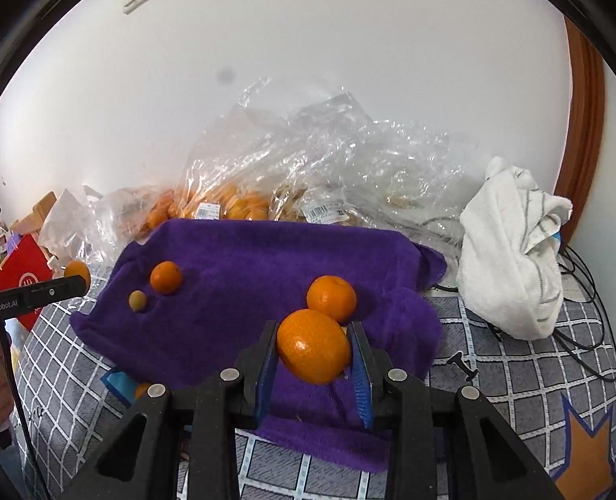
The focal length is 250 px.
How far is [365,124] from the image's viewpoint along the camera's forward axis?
0.296m

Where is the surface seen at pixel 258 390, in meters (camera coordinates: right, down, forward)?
(-0.016, 0.045, 0.069)

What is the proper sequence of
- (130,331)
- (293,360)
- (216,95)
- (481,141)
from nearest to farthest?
1. (293,360)
2. (130,331)
3. (481,141)
4. (216,95)

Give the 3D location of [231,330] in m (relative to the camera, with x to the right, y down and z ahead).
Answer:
(-0.072, 0.074, 0.214)

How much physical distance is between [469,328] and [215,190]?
38.4 centimetres

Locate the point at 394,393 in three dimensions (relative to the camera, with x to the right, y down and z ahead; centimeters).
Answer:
(2.8, 4.6, 6.6)

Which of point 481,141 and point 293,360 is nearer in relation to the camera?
point 293,360

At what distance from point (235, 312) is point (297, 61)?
0.352m

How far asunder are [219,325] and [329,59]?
1.230 ft

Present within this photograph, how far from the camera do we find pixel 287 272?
26.6 centimetres

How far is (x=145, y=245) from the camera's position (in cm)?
28.6

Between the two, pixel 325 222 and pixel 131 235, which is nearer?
pixel 325 222

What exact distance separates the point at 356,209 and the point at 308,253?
7.7cm

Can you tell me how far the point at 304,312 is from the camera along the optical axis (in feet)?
0.361

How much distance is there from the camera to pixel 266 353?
0.089 m

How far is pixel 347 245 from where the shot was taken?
0.859 feet

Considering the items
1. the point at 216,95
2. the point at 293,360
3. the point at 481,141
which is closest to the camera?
the point at 293,360

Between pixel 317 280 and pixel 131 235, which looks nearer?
pixel 317 280

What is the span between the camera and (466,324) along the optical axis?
0.184 m

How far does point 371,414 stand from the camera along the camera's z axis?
62mm

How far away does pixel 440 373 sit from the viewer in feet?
0.527

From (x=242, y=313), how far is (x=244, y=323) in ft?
0.039

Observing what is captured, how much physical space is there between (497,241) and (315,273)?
7.39 inches
